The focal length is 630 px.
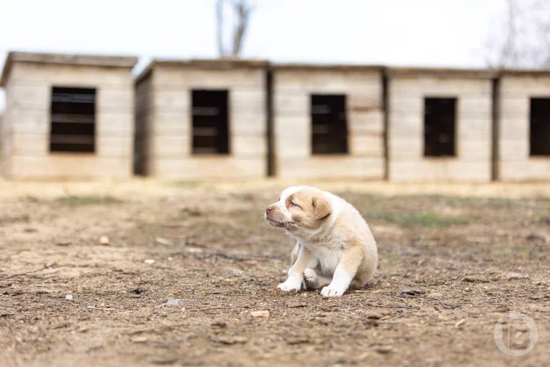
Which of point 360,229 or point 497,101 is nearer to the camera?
point 360,229

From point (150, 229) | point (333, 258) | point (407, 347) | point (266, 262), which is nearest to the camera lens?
point (407, 347)

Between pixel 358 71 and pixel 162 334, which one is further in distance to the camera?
pixel 358 71

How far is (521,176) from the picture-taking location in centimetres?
1363

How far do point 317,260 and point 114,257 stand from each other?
2.26m

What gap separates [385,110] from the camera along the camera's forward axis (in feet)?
44.3

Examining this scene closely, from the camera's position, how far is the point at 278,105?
12.9m

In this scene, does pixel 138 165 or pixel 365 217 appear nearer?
pixel 365 217

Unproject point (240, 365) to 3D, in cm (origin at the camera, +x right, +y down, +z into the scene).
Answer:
(-16, 84, 292)

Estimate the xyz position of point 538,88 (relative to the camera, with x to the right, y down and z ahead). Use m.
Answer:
(5.75, -2.07, 13.83)

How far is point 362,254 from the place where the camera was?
4.57m

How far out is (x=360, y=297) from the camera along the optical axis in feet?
14.3

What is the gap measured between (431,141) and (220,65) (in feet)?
23.1

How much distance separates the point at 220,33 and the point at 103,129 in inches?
344

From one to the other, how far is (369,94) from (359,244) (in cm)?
904

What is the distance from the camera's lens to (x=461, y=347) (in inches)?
122

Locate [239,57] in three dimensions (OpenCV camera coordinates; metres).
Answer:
(-0.73, -2.58, 12.94)

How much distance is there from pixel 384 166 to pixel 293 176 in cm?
198

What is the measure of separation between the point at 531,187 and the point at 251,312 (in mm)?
10423

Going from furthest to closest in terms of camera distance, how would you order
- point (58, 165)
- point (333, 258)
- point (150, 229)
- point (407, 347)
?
point (58, 165) → point (150, 229) → point (333, 258) → point (407, 347)

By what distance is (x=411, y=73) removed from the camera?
13227 mm

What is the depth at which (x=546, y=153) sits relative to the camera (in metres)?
16.4

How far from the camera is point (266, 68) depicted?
13.0 m
